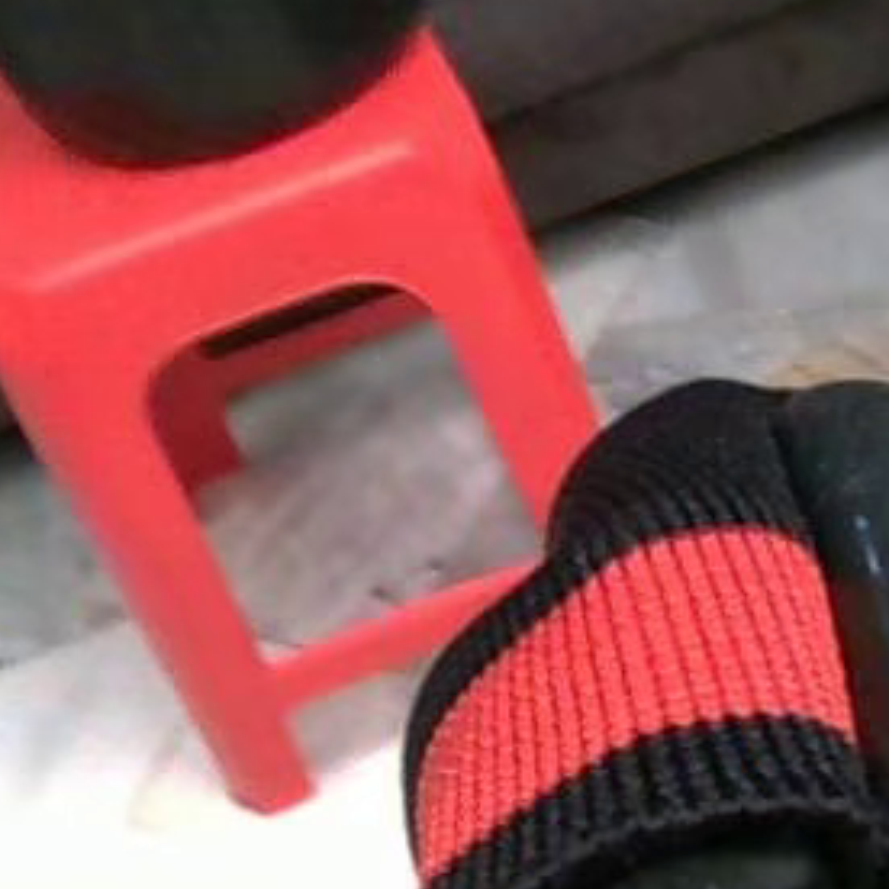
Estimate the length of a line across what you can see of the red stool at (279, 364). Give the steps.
Real span ≈ 27.3 cm
Edge pixels: (57, 475), (527, 241)
Span in pixels = √((527 - 57)² + (475 - 241)²) = 525 px
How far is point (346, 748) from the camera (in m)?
0.918
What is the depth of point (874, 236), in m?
1.147
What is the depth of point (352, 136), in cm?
61.3
